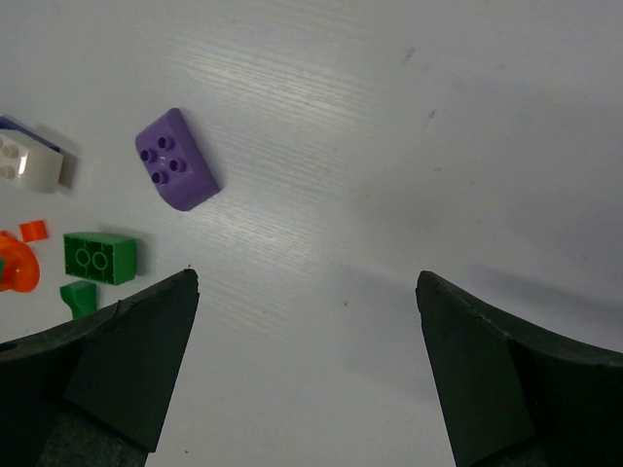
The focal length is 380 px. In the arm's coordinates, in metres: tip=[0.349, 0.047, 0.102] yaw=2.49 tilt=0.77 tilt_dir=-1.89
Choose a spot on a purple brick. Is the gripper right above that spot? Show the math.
Purple brick: pixel (174, 172)
Going straight down, the gripper lands at: (356, 239)
Offset right in the image ≈ -0.112 m
Offset up in the image ≈ 0.040 m
Image right, in the arm's axes = (cos(yaw), sin(yaw)) = (cos(2.49), sin(2.49)) = (-0.795, 0.606)
Image up, in the arm's axes = (-sin(yaw), cos(yaw)) = (-0.606, -0.795)
Move = offset right · image right + offset up · image up = -0.112 · (-0.795, 0.606) + 0.040 · (-0.606, -0.795) = (0.065, -0.100) m
Target = tip + move = (0.349, 0.047) + (0.065, -0.100) = (0.414, -0.053) m
Distance to move = √(0.065² + (-0.100)²) = 0.119 m
Lined up (within 0.02 m)? 0.119 ≥ 0.02, so no
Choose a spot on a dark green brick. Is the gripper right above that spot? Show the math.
Dark green brick: pixel (100, 257)
Going straight down, the gripper lands at: (356, 239)
Offset right in the image ≈ -0.185 m
Offset up in the image ≈ -0.021 m
Image right, in the arm's axes = (cos(yaw), sin(yaw)) = (cos(2.49), sin(2.49)) = (-0.795, 0.606)
Image up, in the arm's axes = (-sin(yaw), cos(yaw)) = (-0.606, -0.795)
Move = offset right · image right + offset up · image up = -0.185 · (-0.795, 0.606) + (-0.021) · (-0.606, -0.795) = (0.160, -0.095) m
Target = tip + move = (0.349, 0.047) + (0.160, -0.095) = (0.509, -0.048) m
Distance to move = √(0.160² + (-0.095)²) = 0.186 m
Lined up (within 0.02 m)? 0.186 ≥ 0.02, so no
